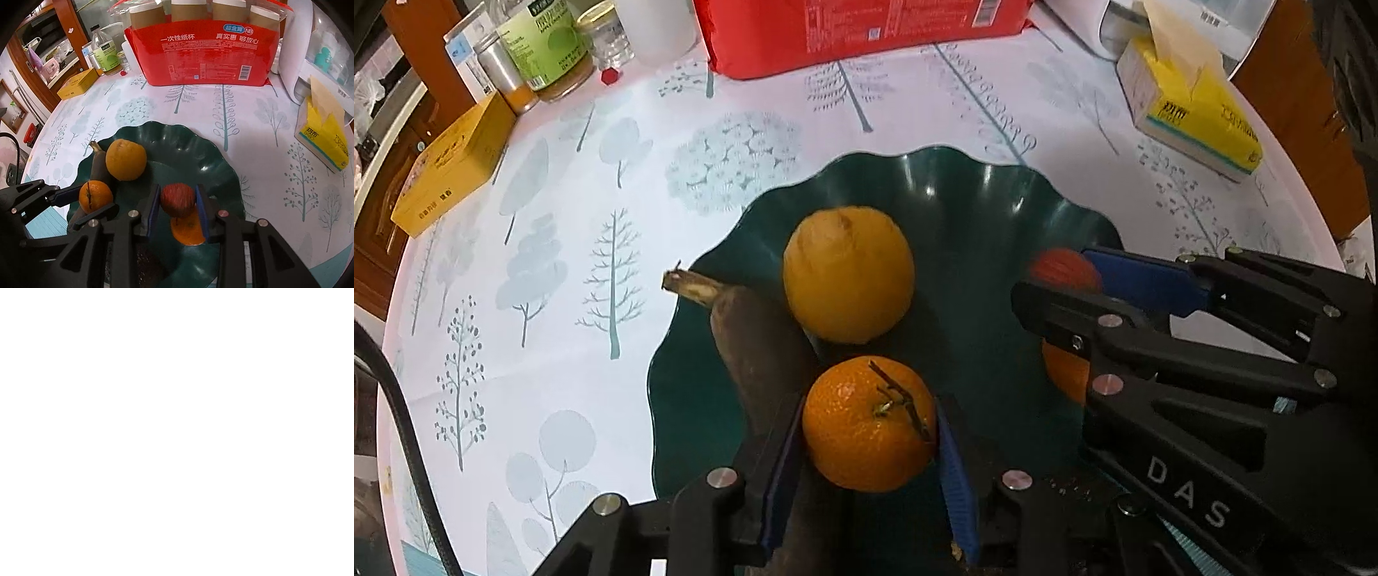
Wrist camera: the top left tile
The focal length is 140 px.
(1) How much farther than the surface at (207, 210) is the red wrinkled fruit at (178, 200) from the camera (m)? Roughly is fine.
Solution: around 0.02 m
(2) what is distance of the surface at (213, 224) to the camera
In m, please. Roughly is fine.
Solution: around 0.07 m
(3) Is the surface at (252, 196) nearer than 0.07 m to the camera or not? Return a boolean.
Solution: false
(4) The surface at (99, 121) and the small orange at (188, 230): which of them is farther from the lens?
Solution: the surface at (99, 121)
